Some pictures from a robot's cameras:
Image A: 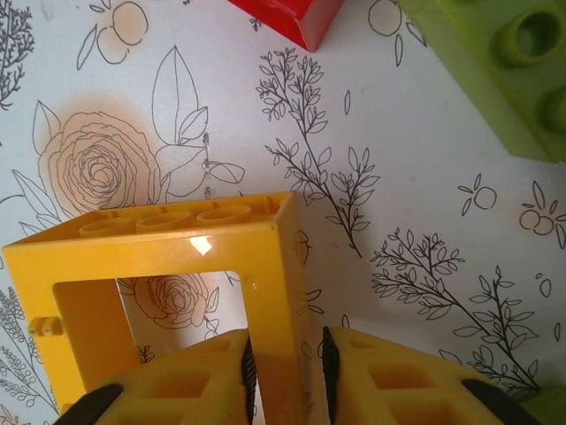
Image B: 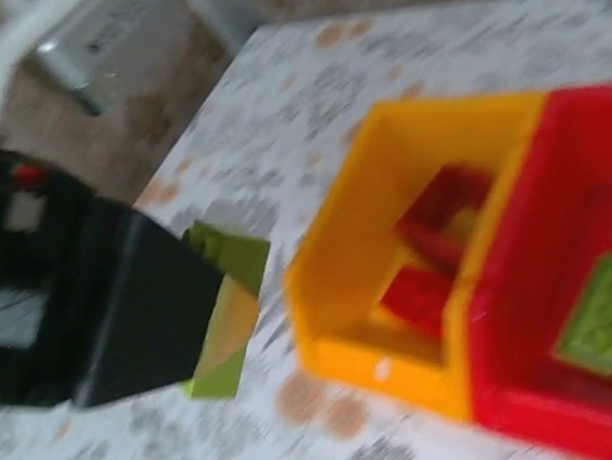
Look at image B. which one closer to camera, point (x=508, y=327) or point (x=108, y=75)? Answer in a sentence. Pretty sure it's point (x=108, y=75).
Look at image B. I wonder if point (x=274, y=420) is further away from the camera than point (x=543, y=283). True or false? True.
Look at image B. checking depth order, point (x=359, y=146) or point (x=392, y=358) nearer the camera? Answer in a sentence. That would be point (x=392, y=358).
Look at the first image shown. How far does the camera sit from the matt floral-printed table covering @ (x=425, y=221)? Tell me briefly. Around 3.7 inches.
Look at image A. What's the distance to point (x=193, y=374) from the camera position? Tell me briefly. Roughly 2.7 inches from the viewpoint.
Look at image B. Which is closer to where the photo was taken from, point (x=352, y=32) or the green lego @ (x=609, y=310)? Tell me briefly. The green lego @ (x=609, y=310), it seems.
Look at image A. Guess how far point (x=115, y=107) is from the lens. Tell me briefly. Around 3.9 inches.
